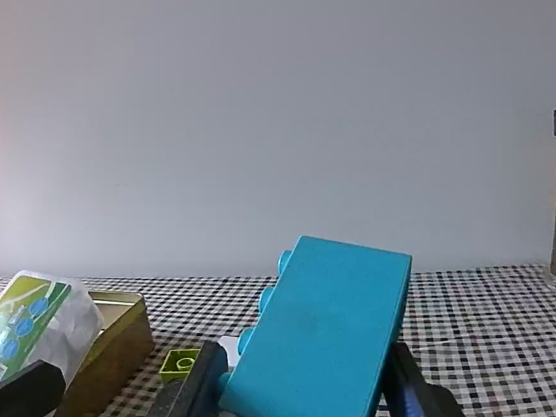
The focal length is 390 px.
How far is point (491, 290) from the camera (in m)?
0.42
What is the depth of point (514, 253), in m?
0.48
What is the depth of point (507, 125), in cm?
43.6
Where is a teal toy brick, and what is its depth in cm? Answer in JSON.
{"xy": [306, 376], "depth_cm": 9.5}
